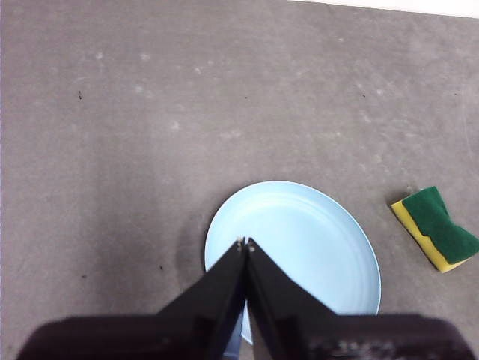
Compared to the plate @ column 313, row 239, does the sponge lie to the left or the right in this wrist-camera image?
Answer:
right
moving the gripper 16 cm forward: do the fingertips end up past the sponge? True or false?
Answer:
False.
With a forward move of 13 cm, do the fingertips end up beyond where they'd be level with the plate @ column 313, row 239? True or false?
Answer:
False.
